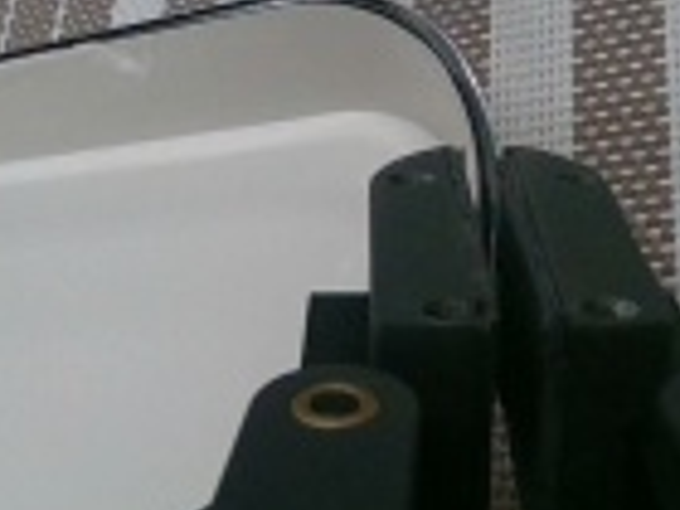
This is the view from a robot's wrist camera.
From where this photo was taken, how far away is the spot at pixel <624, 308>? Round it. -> 7 cm
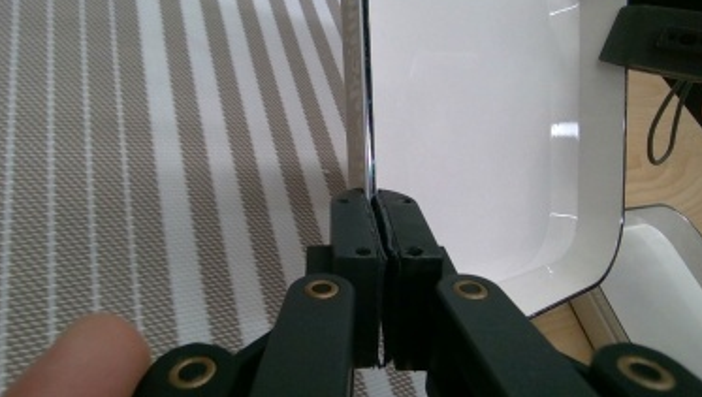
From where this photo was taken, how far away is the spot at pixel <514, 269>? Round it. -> 18 cm
